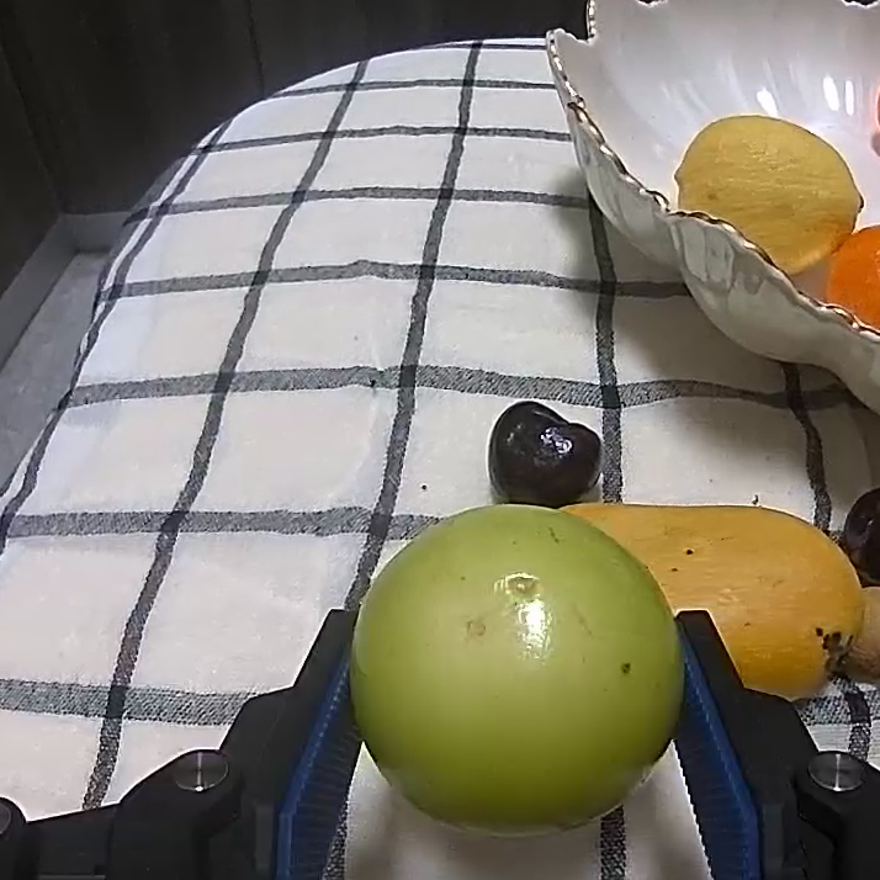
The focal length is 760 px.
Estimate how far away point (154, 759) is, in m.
0.153
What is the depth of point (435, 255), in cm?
27.1
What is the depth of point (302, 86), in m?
0.371
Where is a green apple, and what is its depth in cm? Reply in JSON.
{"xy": [517, 669], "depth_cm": 8.5}
